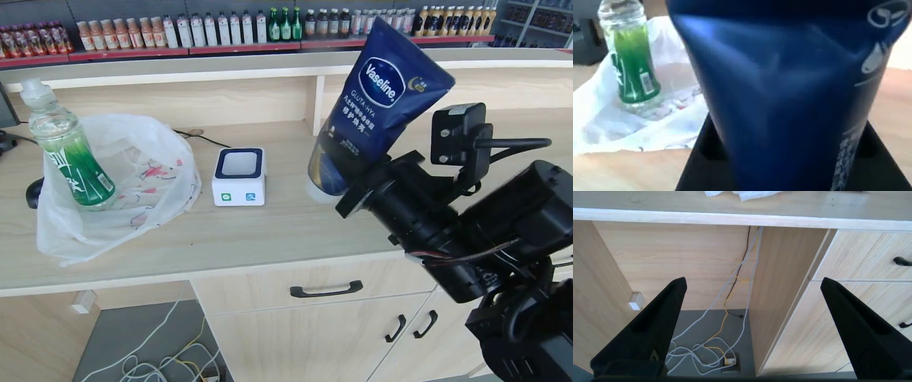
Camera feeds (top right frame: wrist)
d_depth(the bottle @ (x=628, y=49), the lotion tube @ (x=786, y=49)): 46.7cm.
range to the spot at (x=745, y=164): 6.5cm.
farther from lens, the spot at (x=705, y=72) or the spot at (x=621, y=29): The spot at (x=621, y=29).
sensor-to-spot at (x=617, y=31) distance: 49.8cm.
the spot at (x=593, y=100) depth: 51.4cm.
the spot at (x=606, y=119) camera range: 51.8cm.
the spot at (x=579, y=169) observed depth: 42.8cm.
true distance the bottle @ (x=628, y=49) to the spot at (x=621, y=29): 3.5cm.
